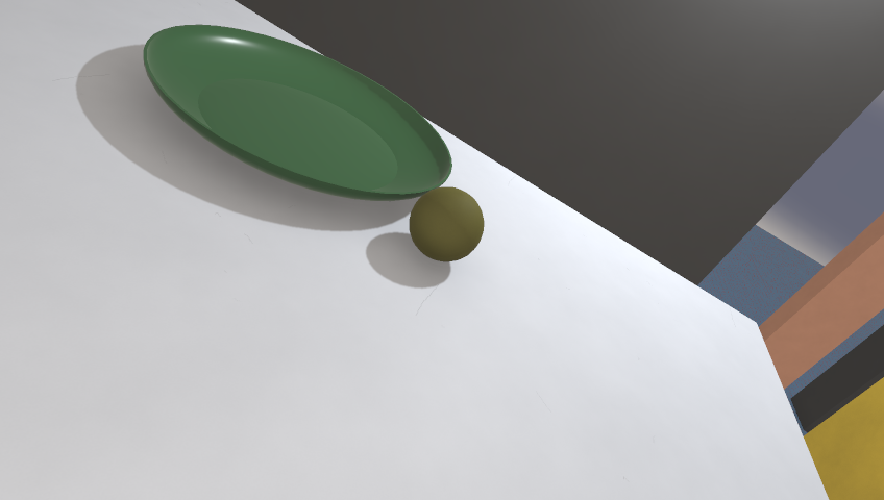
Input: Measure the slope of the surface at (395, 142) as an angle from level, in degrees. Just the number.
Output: 23
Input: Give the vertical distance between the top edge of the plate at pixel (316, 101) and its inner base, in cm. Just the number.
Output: 3
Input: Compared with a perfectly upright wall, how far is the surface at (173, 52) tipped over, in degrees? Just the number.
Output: 52
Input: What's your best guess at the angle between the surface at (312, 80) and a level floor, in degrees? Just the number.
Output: 26
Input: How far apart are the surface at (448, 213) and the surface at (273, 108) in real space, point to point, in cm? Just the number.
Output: 21
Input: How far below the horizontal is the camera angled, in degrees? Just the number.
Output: 30
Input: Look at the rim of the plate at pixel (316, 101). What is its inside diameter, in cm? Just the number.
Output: 26
